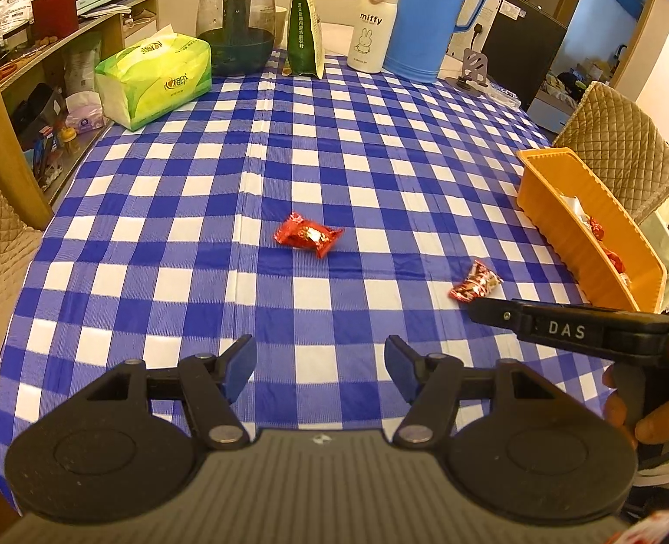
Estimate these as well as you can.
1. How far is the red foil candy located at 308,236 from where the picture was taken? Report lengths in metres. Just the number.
0.254
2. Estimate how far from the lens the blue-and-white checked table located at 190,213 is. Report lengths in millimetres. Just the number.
264
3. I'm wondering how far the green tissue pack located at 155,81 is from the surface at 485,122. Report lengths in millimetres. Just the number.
540
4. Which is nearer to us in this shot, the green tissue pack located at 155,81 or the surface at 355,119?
green tissue pack located at 155,81
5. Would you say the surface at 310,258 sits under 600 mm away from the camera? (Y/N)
Y
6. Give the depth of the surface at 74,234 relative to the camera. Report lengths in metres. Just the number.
0.226
